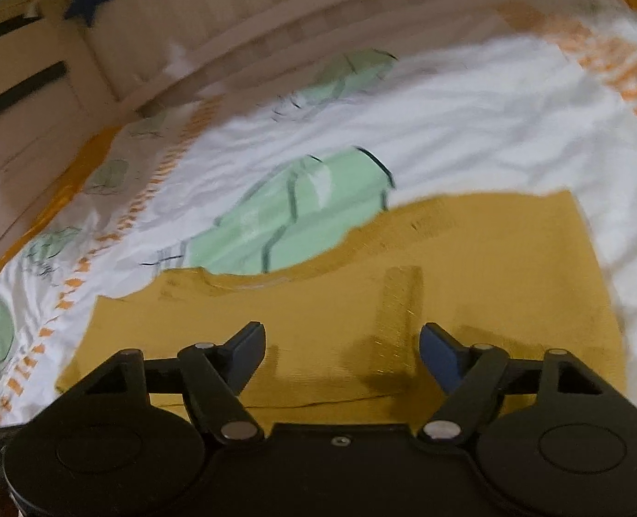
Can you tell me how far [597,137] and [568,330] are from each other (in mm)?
194

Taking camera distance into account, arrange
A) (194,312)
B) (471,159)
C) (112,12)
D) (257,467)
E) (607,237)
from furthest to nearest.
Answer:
1. (112,12)
2. (194,312)
3. (471,159)
4. (607,237)
5. (257,467)

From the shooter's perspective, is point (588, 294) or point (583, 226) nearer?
point (588, 294)

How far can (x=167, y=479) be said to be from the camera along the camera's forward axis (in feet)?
0.141

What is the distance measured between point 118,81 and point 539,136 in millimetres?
1332

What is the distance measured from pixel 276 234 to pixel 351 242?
0.270 feet

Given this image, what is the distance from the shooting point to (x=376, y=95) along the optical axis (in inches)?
17.67

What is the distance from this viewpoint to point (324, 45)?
0.796 meters

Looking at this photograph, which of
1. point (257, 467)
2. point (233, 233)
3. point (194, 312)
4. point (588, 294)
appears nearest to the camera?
point (257, 467)

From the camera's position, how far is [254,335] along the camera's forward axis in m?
0.124

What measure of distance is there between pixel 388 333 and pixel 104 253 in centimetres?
48.2

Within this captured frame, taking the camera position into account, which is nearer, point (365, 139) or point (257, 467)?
point (257, 467)

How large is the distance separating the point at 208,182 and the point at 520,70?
18.93 inches

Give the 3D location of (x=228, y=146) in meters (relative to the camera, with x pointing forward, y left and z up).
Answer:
(0.602, 0.168, 0.206)

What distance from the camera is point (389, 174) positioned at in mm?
272

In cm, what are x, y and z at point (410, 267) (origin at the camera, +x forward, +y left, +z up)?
(19.1, -5.2, -0.5)

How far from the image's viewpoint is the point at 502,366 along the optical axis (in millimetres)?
76

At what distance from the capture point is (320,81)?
0.650 metres

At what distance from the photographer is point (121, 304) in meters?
0.331

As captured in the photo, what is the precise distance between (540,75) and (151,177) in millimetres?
739

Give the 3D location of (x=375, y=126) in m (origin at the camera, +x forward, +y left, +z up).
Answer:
(0.356, -0.061, 0.145)

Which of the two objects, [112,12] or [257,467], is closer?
[257,467]

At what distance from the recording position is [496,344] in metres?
0.132
